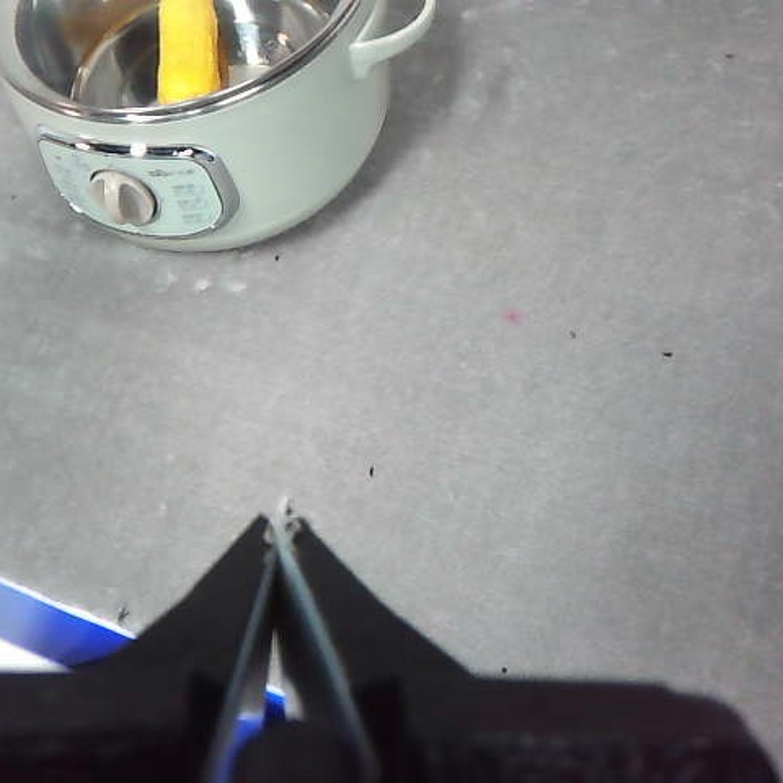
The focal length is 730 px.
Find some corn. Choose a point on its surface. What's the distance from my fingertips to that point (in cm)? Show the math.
Where the fingertips would meet: pixel (284, 531), depth ≈ 13.4 cm
Corn: pixel (188, 51), depth ≈ 47.5 cm
Ahead = object depth − fingertip depth = 47.5 − 13.4 = 34.1 cm
Right of the fingertips ≈ -6.2 cm
Down from the fingertips ≈ -24.4 cm
Straight-line distance = √(ahead² + right² + down²) = √(34.1² + (-6.2)² + (-24.4)²) = 42.4 cm
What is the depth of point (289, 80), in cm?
38.7
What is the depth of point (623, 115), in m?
0.51
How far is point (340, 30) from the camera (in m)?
0.39
